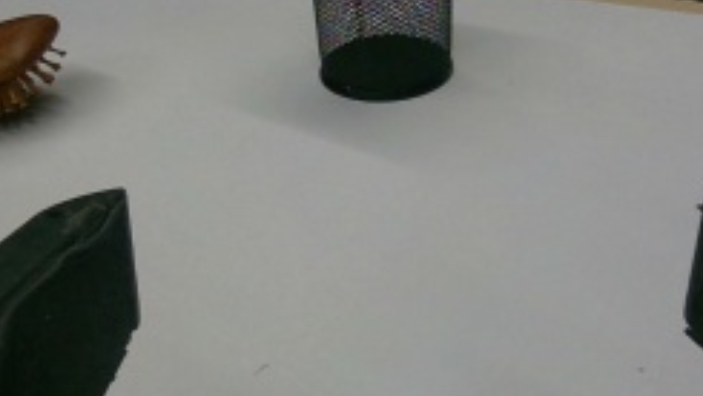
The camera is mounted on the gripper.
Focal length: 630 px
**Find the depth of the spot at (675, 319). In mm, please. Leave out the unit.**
216

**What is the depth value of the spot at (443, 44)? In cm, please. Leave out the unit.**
35.7

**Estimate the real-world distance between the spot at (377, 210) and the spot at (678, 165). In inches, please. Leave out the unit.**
5.6

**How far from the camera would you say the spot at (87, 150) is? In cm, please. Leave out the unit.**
34.0

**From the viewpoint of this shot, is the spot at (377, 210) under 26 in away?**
yes

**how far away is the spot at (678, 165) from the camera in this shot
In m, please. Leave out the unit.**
0.288

